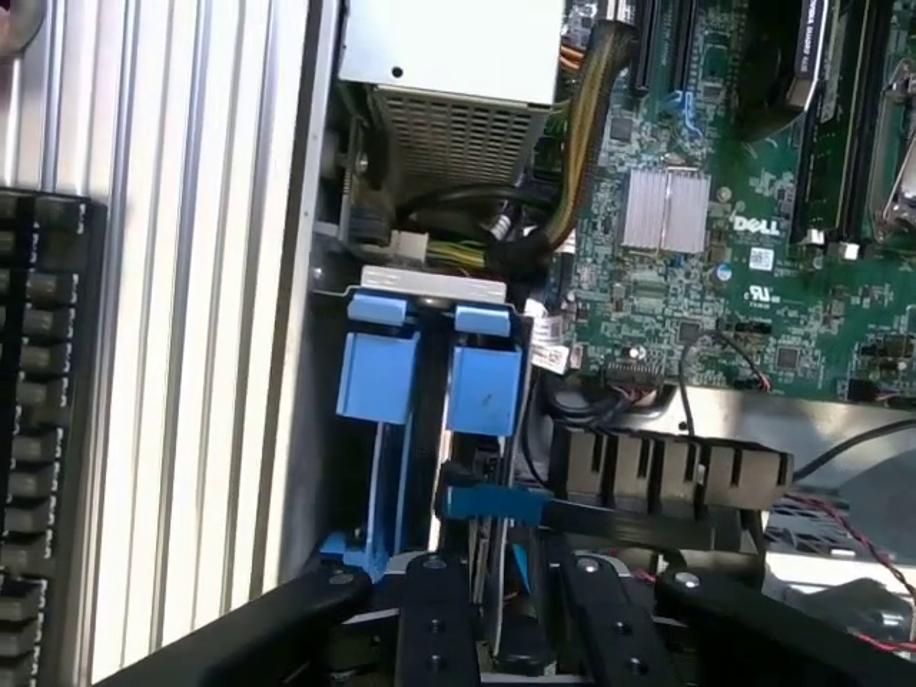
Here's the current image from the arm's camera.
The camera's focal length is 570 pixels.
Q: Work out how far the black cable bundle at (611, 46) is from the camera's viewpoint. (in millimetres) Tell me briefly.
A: Estimated at 230 millimetres.
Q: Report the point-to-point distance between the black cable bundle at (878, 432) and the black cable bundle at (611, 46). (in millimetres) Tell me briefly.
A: Roughly 233 millimetres.
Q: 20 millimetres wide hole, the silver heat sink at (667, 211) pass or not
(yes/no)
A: no
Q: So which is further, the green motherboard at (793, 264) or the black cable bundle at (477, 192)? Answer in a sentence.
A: My answer is the green motherboard.
